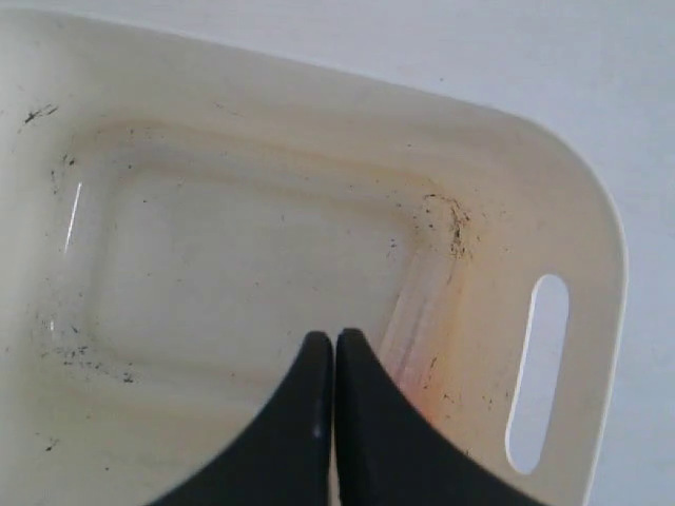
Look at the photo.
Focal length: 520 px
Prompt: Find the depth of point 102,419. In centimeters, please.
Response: It's 29.2 centimeters away.

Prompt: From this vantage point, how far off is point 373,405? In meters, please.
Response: The depth is 0.085 meters.

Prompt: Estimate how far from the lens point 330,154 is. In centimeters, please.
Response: About 30.4 centimeters from the camera.

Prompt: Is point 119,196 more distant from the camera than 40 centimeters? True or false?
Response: false

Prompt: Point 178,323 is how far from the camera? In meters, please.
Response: Estimated at 0.300 meters.

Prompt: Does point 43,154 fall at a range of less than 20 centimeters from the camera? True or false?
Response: false

